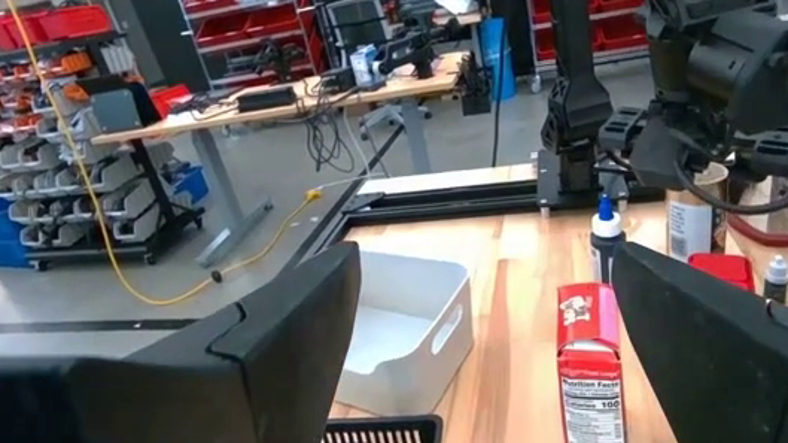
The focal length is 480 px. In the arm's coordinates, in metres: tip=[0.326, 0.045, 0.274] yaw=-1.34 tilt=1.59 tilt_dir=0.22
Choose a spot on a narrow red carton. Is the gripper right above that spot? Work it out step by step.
Narrow red carton: at (589, 367)
Going straight down, the gripper lands: below the image
Offset right in the image ≈ 0.049 m
Offset up in the image ≈ 0.140 m
Image right, in the arm's axes = (cos(yaw), sin(yaw)) = (cos(-1.34), sin(-1.34)) = (0.229, -0.973)
Image up, in the arm's axes = (-sin(yaw), cos(yaw)) = (0.973, 0.229)
Move = offset right × image right + offset up × image up = 0.049 × (0.229, -0.973) + 0.140 × (0.973, 0.229) = (0.147, -0.016) m
Goal = tip + move = (0.326, 0.045) + (0.147, -0.016) = (0.473, 0.029) m
Length of the move = √(0.147² + (-0.016)²) = 0.148 m
Lined up (within 0.02 m)? 0.148 ≥ 0.02, so no
